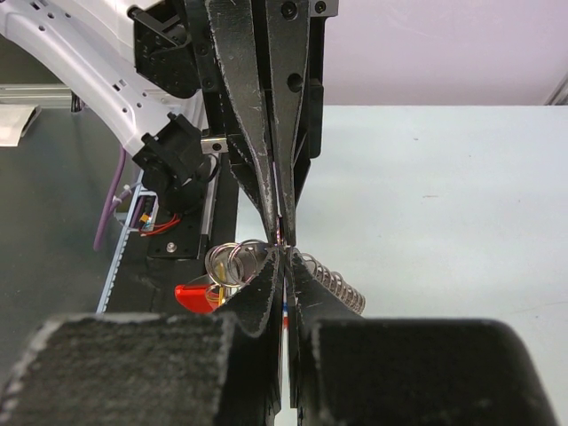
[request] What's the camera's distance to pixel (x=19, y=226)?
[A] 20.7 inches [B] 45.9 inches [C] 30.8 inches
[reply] [A] 20.7 inches
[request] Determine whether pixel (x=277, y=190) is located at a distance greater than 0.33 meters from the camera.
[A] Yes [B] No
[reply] [B] No
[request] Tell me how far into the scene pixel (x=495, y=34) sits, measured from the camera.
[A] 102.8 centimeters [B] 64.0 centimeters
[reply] [B] 64.0 centimeters
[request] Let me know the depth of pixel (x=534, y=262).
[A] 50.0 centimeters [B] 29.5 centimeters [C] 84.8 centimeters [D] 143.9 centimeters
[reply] [A] 50.0 centimeters
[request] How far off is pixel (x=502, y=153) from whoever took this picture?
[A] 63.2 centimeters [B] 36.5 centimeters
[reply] [A] 63.2 centimeters
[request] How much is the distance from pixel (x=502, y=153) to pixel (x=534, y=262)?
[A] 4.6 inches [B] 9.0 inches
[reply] [B] 9.0 inches
